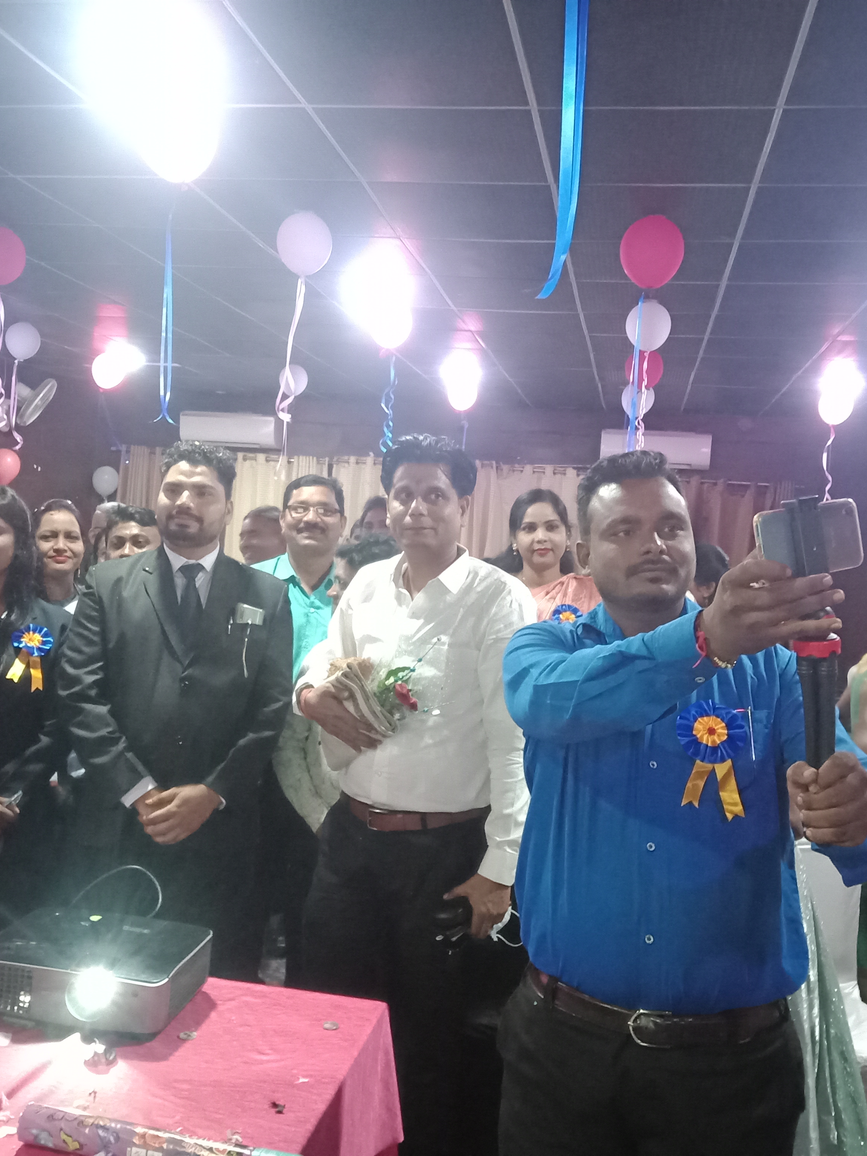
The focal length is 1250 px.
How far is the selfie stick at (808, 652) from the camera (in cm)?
139.0
